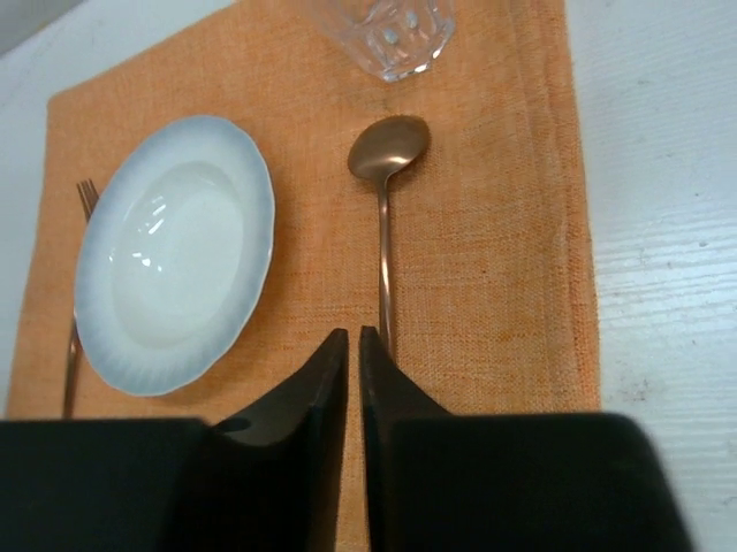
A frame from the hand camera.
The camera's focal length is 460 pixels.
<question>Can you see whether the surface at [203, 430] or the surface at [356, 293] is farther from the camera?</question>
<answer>The surface at [356, 293]</answer>
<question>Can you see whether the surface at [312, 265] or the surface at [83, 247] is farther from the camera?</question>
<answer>The surface at [83, 247]</answer>
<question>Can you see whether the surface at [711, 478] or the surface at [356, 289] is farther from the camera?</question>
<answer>The surface at [356, 289]</answer>
